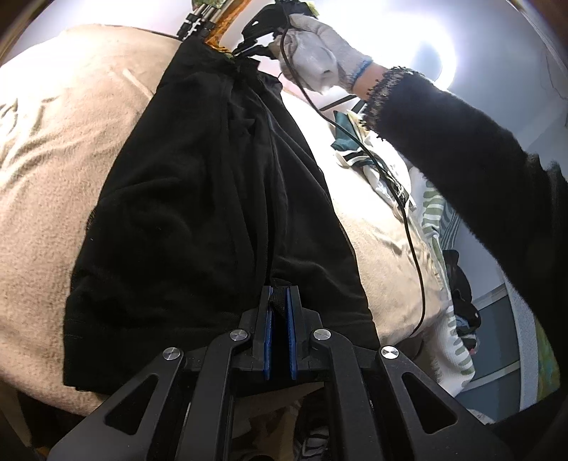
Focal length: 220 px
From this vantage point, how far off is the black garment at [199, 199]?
12.4 centimeters
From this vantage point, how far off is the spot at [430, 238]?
67.5 centimeters
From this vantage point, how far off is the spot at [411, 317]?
25.6 centimeters
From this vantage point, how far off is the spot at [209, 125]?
15.9 centimeters
